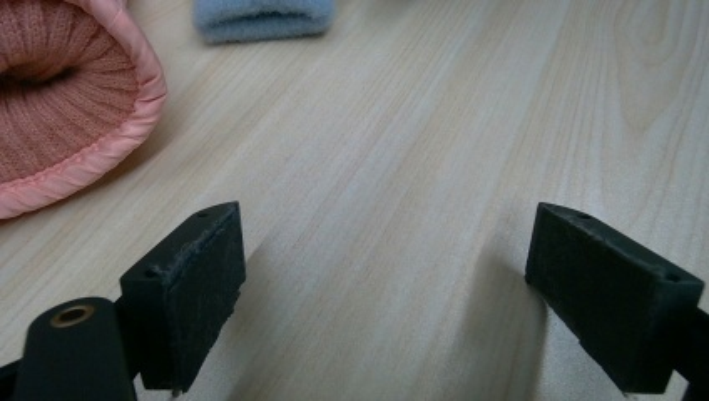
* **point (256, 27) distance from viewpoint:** 5.6 inches
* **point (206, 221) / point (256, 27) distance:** 3.9 inches
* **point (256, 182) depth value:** 4.7 inches
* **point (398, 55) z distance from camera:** 5.8 inches
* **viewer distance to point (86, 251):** 4.2 inches
